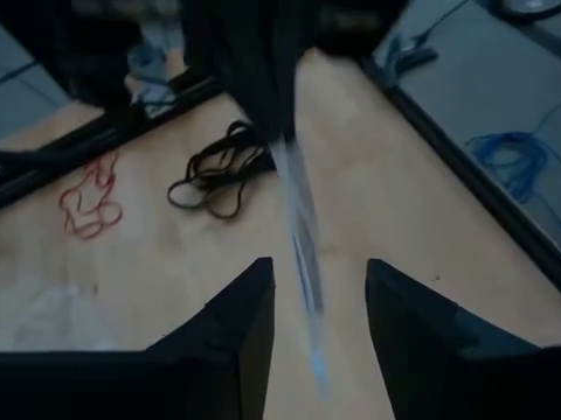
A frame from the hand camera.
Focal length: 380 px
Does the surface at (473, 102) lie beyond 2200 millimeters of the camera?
nope
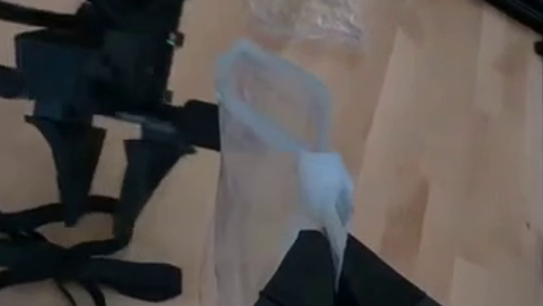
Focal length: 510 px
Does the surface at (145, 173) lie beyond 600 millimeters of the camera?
nope
